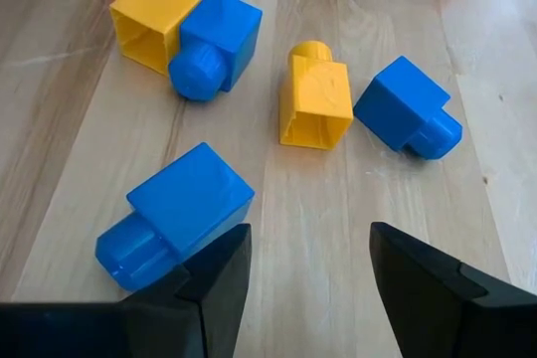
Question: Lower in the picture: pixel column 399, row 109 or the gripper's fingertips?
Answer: The gripper's fingertips.

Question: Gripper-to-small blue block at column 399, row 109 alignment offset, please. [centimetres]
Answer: right by 5.5, then up by 3.0

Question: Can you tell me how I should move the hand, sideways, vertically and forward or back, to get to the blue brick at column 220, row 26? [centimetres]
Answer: left by 4.1, then up by 7.2, then forward by 8.6

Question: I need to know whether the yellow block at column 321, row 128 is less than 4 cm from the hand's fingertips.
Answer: No.

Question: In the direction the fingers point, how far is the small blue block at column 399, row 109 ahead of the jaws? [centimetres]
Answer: 8.3

